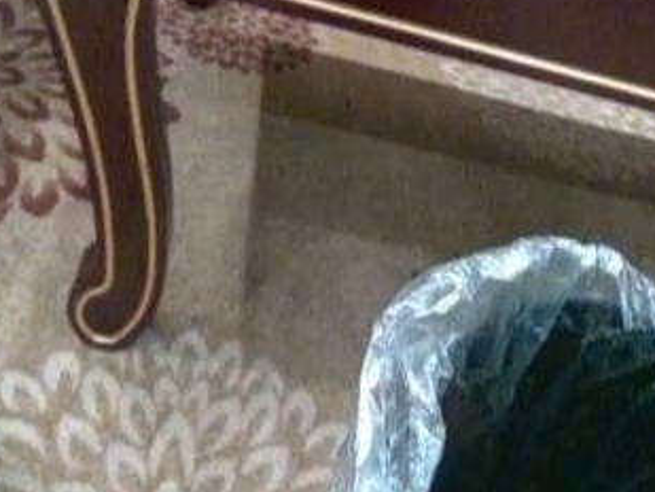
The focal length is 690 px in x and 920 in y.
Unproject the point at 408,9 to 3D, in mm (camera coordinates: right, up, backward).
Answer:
(65, 141, -559)

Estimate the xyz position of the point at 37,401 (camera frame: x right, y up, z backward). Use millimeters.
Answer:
(-274, -111, -642)

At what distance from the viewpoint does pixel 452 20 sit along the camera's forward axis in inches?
22.18

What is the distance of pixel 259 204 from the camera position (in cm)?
91.0

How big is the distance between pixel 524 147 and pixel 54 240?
0.769 metres

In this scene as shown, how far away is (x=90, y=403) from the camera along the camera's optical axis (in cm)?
65.4

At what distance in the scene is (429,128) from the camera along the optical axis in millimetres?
1146

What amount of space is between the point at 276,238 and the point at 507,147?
48.4cm

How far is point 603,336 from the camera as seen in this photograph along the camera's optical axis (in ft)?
0.817

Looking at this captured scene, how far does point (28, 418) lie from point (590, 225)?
82.6 cm

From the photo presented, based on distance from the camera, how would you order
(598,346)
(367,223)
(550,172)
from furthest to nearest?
(550,172) > (367,223) > (598,346)

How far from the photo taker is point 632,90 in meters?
0.592

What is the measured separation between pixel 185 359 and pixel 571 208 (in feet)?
2.171

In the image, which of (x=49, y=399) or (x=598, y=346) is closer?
(x=598, y=346)

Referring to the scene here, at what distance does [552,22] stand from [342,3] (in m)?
0.172

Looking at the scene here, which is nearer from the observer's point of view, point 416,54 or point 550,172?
point 550,172

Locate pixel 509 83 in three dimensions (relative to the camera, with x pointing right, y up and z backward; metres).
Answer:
(0.349, 0.231, -1.326)

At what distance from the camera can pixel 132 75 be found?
0.577m

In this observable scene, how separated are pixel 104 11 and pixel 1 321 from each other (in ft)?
0.941

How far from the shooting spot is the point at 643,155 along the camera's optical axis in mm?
1259

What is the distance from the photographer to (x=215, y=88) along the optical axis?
1073 mm

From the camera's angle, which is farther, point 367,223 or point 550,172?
point 550,172

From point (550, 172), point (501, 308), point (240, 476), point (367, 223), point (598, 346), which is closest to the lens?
point (501, 308)
